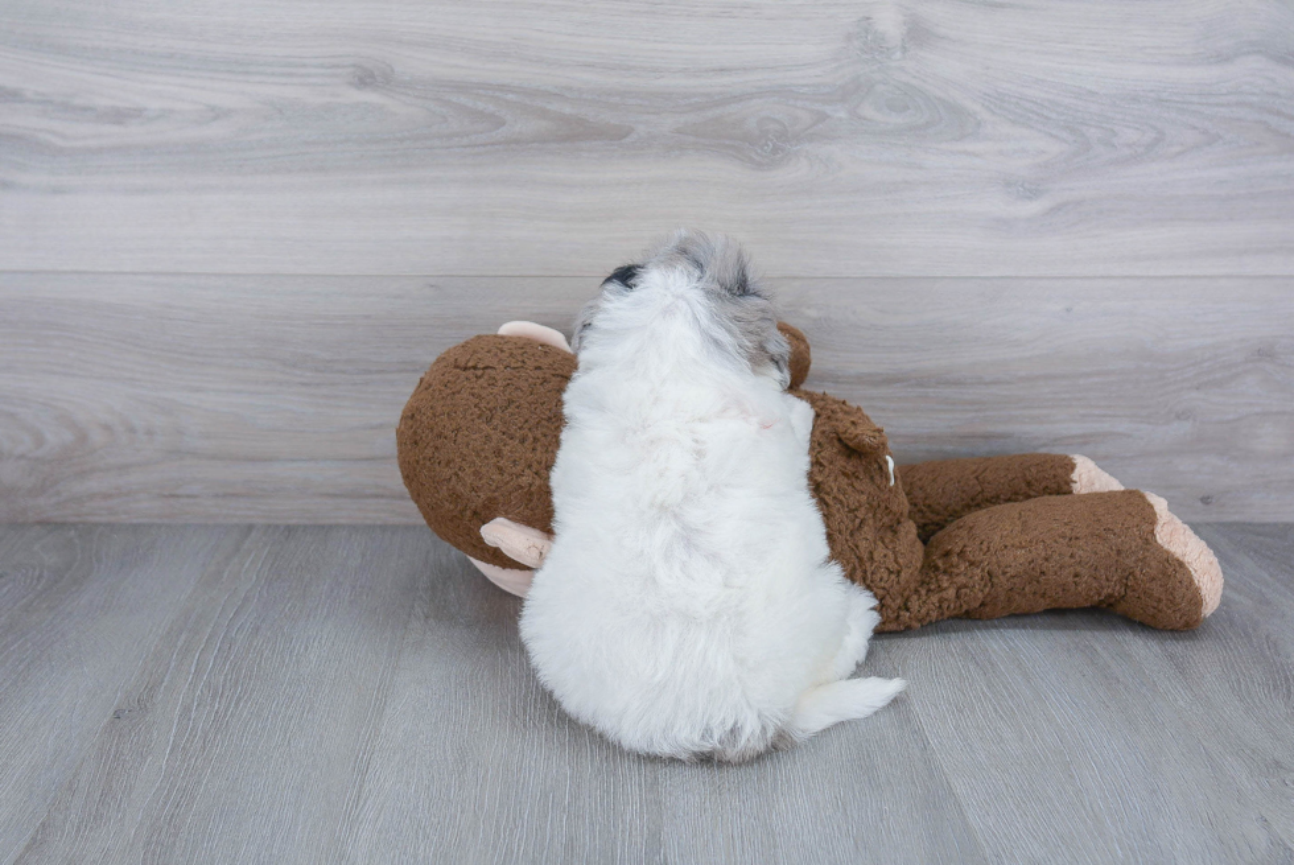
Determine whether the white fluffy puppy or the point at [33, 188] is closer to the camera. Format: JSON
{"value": "white fluffy puppy"}
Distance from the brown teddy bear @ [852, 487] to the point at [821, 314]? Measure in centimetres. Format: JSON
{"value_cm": 15.5}
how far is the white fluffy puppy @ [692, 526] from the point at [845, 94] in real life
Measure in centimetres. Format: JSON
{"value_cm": 30.9}
